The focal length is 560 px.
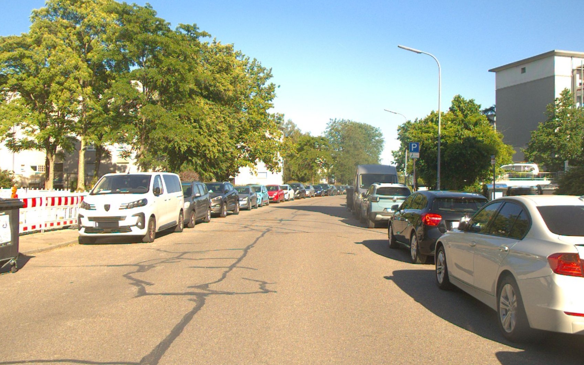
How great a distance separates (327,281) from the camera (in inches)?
347

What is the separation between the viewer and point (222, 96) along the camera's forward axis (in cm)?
5675

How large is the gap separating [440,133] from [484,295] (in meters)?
26.1

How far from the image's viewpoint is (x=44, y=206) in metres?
16.0

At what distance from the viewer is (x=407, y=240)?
14130 mm

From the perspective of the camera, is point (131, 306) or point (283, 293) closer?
point (131, 306)

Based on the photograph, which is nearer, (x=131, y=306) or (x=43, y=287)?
(x=131, y=306)

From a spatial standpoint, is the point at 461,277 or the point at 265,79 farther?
the point at 265,79

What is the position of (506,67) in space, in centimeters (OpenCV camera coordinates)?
(2825, -1439, 7342)

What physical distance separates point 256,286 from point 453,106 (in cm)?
2938

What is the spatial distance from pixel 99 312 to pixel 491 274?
4621 mm

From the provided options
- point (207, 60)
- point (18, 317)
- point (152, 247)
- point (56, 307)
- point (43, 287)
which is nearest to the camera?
point (18, 317)

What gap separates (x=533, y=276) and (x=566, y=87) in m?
68.9

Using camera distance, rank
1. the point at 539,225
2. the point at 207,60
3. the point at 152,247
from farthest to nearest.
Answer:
1. the point at 207,60
2. the point at 152,247
3. the point at 539,225

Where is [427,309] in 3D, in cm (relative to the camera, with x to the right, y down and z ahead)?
(170, 153, 705)

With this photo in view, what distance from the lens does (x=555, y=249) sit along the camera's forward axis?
518 cm

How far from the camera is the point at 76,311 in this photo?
661cm

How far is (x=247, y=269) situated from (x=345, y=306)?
304 centimetres

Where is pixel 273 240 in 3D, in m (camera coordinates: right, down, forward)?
(-0.51, 1.48, 14.98)

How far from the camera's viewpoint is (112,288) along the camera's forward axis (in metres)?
8.09

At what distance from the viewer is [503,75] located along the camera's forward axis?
74.3 m

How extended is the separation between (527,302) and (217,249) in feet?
27.9

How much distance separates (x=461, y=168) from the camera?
3433 cm
